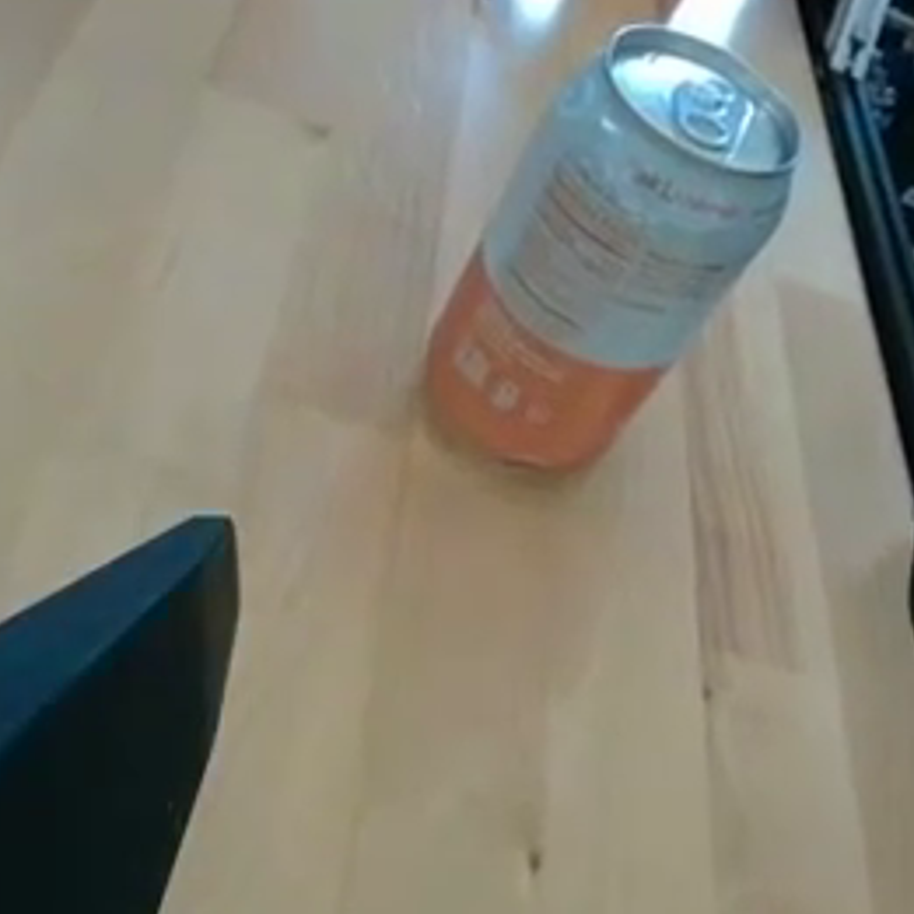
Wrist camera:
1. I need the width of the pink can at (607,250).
6.1 cm.
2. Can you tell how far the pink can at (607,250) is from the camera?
27.4 cm.
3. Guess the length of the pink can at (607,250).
13.0 cm.
